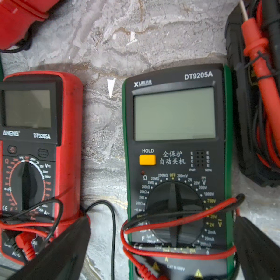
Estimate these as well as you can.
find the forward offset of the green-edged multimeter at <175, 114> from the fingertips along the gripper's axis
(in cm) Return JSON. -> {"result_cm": 5.3}
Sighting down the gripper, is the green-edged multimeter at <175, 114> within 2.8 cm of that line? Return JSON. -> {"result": false}
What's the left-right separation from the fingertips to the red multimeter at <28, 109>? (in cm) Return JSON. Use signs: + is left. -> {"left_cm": 13.4}
